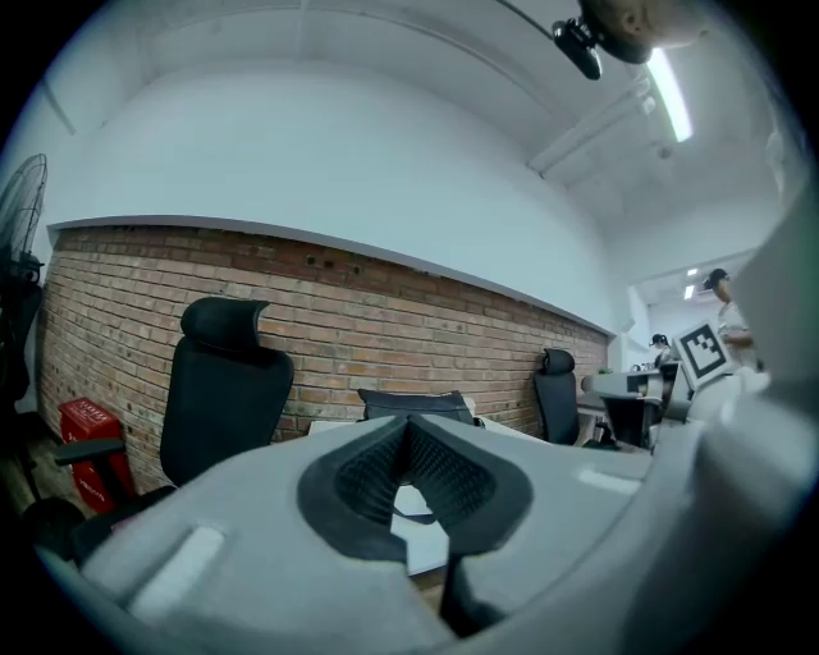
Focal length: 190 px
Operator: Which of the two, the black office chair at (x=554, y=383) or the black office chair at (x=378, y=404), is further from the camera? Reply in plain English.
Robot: Farther: the black office chair at (x=554, y=383)
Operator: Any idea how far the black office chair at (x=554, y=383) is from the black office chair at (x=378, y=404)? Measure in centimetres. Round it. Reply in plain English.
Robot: Somewhere around 117 centimeters.
